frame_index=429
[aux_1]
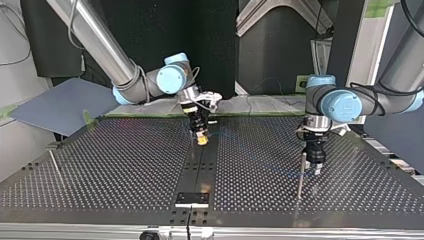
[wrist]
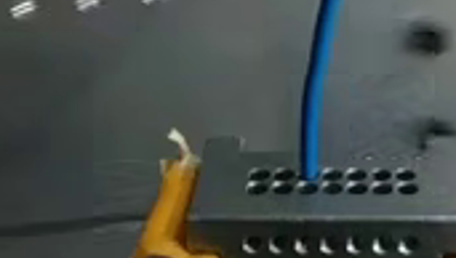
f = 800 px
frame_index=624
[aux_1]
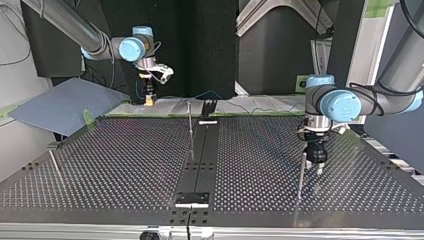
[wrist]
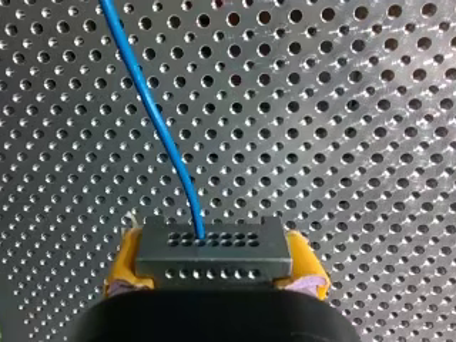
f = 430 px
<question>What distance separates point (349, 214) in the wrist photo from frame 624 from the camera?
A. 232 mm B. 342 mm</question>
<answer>B</answer>
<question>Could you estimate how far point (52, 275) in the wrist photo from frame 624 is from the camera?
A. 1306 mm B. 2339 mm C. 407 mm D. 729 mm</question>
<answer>C</answer>
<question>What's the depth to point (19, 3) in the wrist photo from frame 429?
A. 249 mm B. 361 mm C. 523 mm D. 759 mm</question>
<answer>A</answer>
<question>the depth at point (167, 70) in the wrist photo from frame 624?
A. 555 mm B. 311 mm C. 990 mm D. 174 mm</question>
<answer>B</answer>
